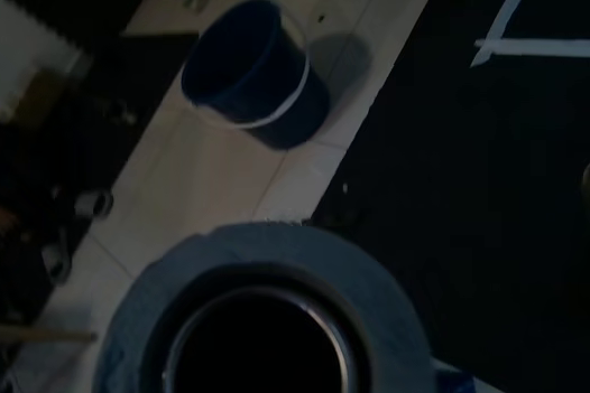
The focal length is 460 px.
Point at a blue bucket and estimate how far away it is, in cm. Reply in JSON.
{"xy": [277, 109], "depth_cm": 89.9}
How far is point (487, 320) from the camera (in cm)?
60.6
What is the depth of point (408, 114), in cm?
83.8
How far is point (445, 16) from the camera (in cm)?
88.3
